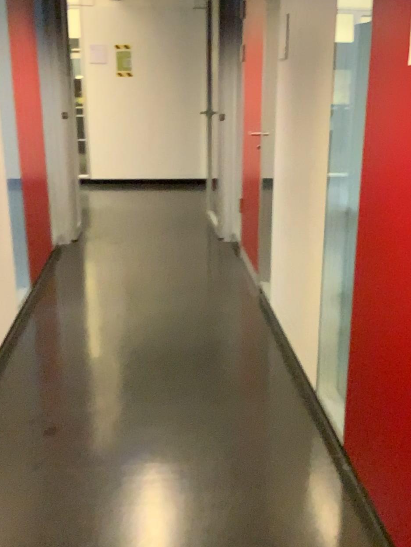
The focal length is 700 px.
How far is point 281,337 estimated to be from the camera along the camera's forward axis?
155 inches

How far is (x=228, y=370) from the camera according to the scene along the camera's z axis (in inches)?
139

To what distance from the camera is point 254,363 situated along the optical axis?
359 centimetres

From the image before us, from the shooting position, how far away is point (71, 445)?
9.23 ft

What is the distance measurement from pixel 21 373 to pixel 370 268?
6.27ft

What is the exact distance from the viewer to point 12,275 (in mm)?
3822

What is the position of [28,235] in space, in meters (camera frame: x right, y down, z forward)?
(-1.18, -0.25, 4.74)

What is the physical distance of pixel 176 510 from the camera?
238cm

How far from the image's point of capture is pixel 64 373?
3.50 meters

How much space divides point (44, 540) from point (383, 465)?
1105mm

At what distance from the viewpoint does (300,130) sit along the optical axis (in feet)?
11.8

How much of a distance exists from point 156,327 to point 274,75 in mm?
1589

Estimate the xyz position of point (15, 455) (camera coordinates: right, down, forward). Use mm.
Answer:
(-737, 708, 2736)

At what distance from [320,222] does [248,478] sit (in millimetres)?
1250

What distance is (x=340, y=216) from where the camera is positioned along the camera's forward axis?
2854 millimetres

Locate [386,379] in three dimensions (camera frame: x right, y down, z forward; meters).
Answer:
(0.57, 0.34, 2.18)
